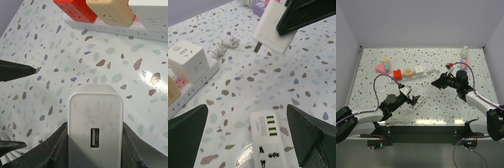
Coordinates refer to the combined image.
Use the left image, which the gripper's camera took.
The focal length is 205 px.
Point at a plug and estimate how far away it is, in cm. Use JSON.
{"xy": [96, 130], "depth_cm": 11.8}
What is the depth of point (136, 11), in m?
0.255
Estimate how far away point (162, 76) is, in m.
0.293
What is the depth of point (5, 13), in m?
0.667
